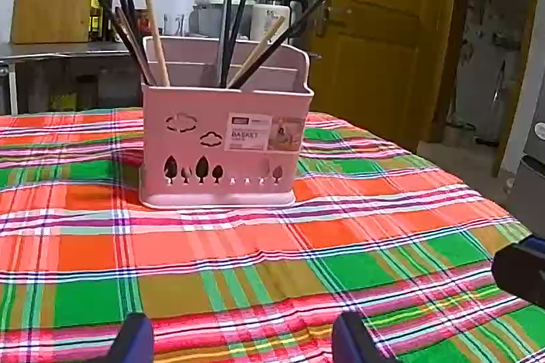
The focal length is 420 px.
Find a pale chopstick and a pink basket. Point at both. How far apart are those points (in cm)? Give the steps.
Pale chopstick: pixel (165, 77), depth ≈ 32.0 cm
Pink basket: pixel (229, 144), depth ≈ 35.3 cm
Difference in the image plane ≈ 7.2 cm
Depth difference = 35.3 - 32.0 = 3.3 cm
Distance = √(difference in the image plane² + depth difference²) = √(7.2² + 3.3²) = 7.9 cm
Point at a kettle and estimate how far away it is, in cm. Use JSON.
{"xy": [274, 3], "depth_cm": 136.5}
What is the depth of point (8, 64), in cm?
107.8
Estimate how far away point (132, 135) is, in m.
0.50
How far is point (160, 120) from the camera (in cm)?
33.0
